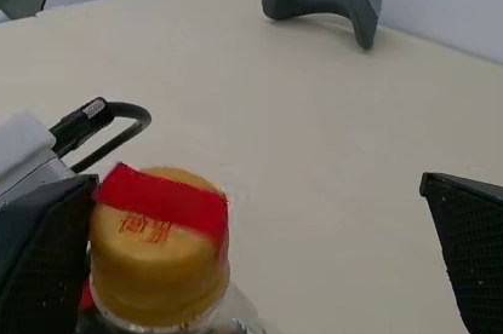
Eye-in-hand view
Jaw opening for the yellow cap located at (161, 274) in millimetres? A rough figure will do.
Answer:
Roughly 27 mm.
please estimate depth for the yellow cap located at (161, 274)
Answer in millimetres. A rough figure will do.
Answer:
Roughly 85 mm.
